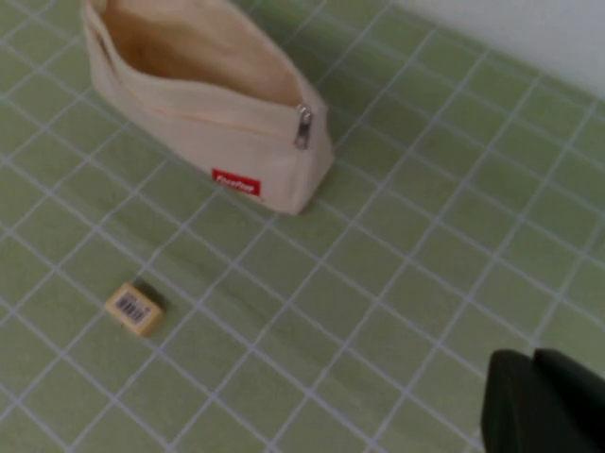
Prompt: how long is the thing, the eraser
Report lengths in mm.
Response: 36mm

Prompt: distance between the pencil case near (203, 99) and the eraser near (135, 310) in mm?
Response: 150mm

Prompt: What width must the gripper clear to close on the eraser in mm?
Response: 23mm

